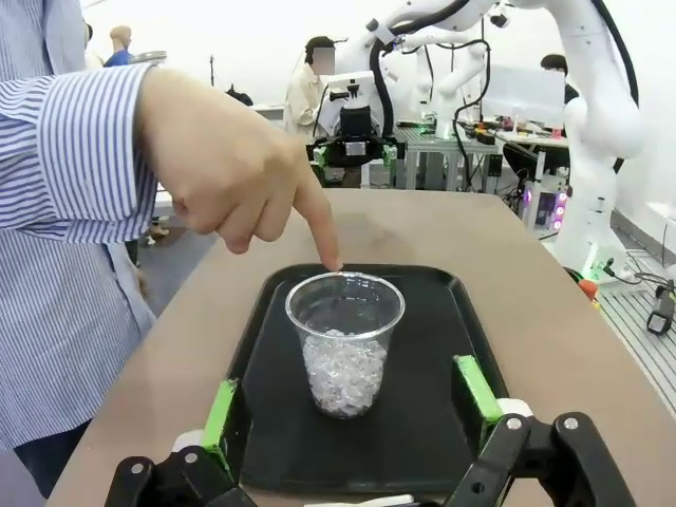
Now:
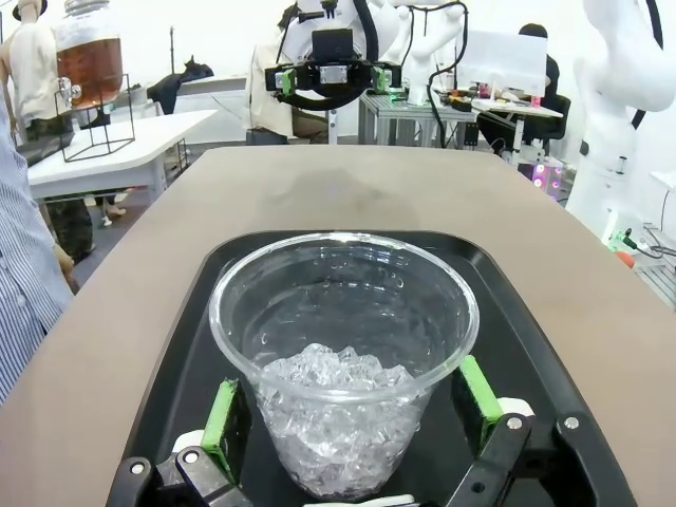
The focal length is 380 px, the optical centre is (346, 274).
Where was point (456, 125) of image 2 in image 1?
[483, 155]
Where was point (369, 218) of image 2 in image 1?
[382, 253]
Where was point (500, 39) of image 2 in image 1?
[520, 74]
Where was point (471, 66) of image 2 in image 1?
[495, 100]
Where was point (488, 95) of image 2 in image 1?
[511, 128]
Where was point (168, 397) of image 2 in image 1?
[245, 364]
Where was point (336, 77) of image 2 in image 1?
[357, 150]
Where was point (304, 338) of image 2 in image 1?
[327, 325]
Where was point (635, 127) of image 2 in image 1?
[615, 171]
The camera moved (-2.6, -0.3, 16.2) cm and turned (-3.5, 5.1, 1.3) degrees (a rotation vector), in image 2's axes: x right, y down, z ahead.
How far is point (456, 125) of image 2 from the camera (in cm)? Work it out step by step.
In image 1: (483, 155)
Lens distortion: too large to triangulate
Estimated depth ≈ 213.4 cm
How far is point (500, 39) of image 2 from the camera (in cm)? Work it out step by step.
In image 1: (520, 74)
Lens distortion: too large to triangulate
Estimated depth ≈ 189.3 cm
